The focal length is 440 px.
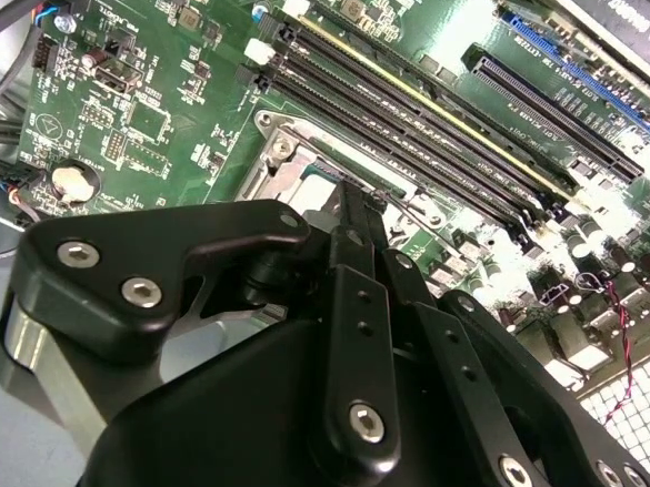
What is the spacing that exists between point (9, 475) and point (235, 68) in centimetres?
17.6

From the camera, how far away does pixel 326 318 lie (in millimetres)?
85

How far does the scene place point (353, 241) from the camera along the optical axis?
0.120 meters

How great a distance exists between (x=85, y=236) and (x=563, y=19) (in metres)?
0.112

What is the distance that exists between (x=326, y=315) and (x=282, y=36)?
0.377 feet

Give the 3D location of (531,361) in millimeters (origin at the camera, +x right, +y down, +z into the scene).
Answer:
(50, 28, 106)

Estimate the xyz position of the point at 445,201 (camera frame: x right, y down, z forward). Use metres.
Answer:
(0.057, -0.020, 0.210)

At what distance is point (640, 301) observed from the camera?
0.217m

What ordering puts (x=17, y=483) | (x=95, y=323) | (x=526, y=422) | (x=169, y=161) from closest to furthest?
1. (x=95, y=323)
2. (x=526, y=422)
3. (x=17, y=483)
4. (x=169, y=161)

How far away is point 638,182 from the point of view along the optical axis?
19.8 centimetres

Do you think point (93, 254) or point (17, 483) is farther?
point (17, 483)

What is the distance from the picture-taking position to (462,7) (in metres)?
0.161

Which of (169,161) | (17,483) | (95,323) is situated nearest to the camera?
(95,323)

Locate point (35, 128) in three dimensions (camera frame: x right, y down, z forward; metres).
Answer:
(-0.136, -0.054, 0.201)

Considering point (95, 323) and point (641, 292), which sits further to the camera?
point (641, 292)

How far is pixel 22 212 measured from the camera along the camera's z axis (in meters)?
0.221

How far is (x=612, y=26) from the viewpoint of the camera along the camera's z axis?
3.96 inches

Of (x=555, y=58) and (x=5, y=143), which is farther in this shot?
(x=5, y=143)

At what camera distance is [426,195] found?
0.667 feet

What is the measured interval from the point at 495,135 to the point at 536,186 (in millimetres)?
44

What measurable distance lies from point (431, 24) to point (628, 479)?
0.153 metres

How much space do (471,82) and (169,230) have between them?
5.59 inches

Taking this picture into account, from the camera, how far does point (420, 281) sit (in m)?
0.122
